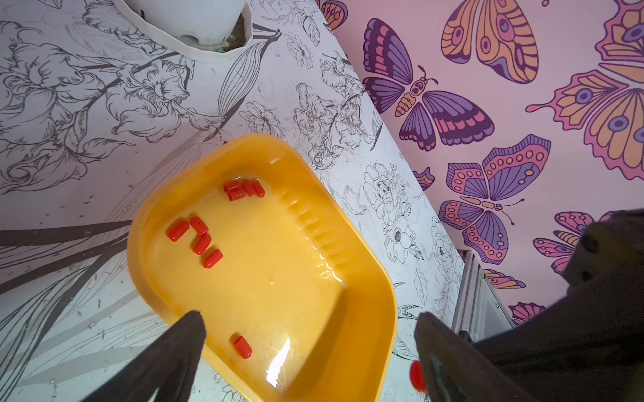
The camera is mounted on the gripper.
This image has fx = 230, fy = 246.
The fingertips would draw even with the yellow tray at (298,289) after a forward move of 124 millimetres.
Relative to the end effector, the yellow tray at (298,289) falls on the left.
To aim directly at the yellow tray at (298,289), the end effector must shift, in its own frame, down.
